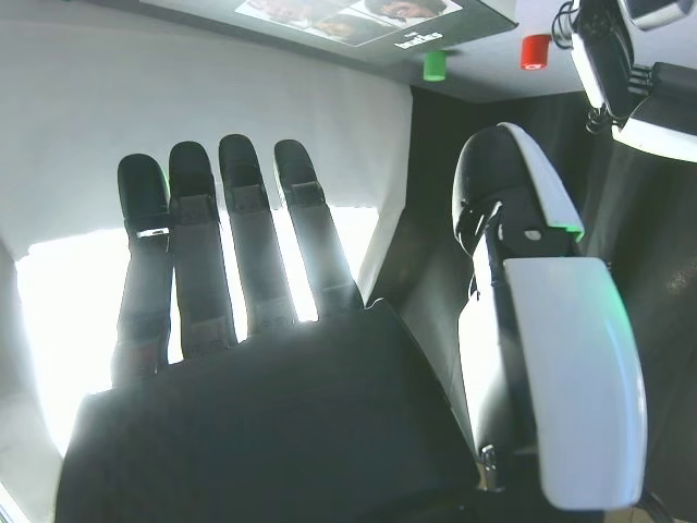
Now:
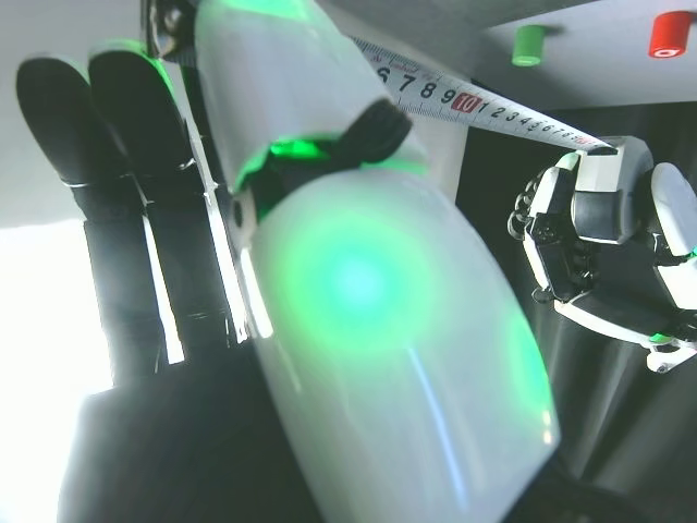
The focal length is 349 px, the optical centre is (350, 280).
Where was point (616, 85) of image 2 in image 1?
[531, 84]
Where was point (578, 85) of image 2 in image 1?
[499, 85]
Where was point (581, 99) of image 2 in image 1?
[509, 95]
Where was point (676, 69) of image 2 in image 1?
[568, 71]
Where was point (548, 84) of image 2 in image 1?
[473, 86]
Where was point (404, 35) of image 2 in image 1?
[337, 63]
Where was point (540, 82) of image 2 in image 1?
[466, 85]
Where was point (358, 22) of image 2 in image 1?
[297, 58]
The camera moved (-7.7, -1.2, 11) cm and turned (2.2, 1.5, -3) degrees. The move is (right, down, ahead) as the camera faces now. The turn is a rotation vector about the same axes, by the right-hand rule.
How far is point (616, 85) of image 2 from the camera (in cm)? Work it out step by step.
Match in image 1: (531, 84)
Lens distortion: too large to triangulate
Depth by eye: about 46.5 cm
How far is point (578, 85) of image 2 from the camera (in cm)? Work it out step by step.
Match in image 1: (499, 85)
Lens distortion: too large to triangulate
Depth by eye: about 48.4 cm
